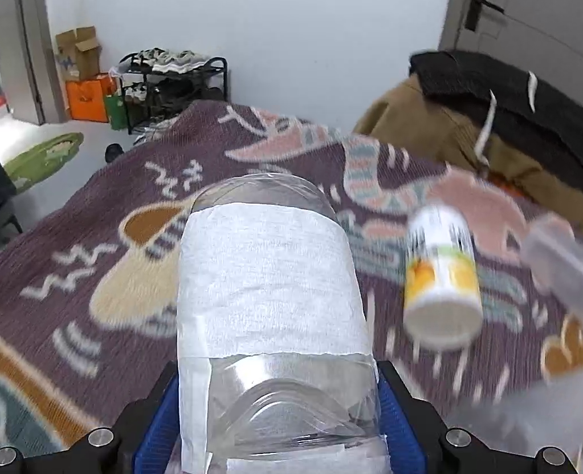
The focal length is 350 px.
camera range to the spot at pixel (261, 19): 152.8 centimeters.
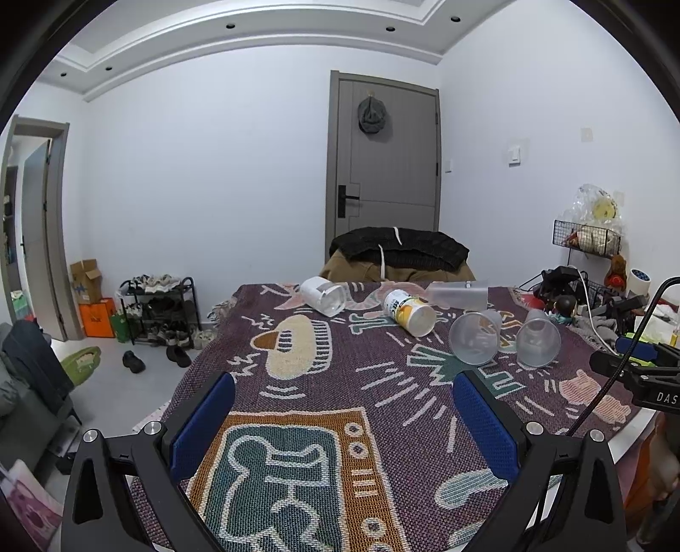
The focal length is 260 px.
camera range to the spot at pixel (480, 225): 143.6 centimeters.
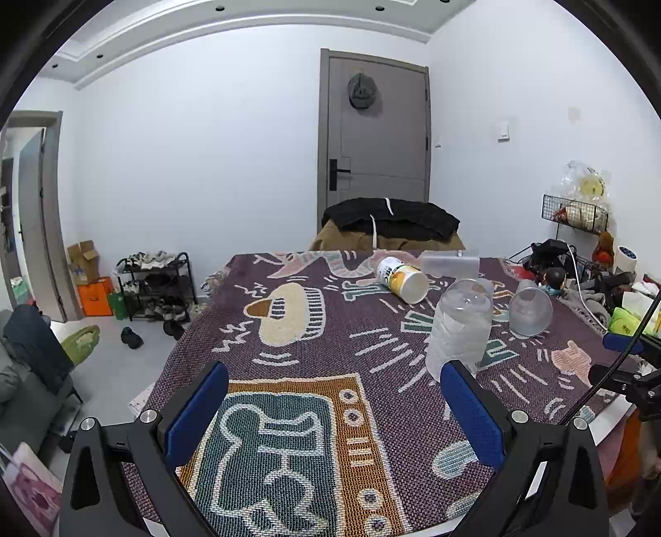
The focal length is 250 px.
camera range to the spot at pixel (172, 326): 155.6 centimeters.
